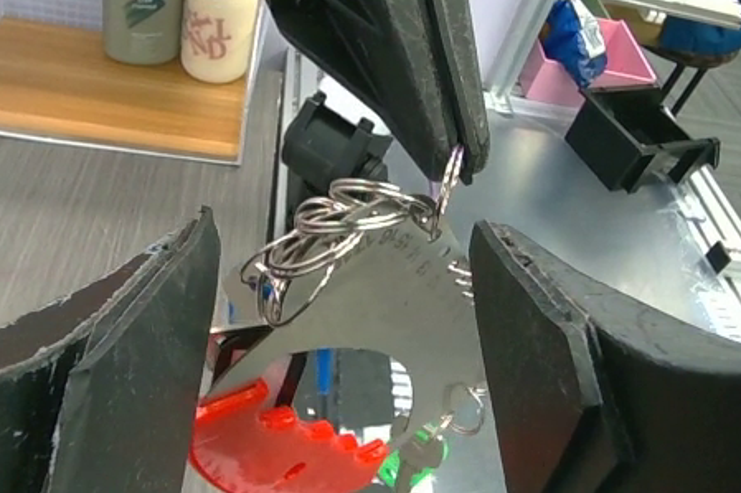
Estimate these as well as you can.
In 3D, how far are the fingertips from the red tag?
~7.6 cm
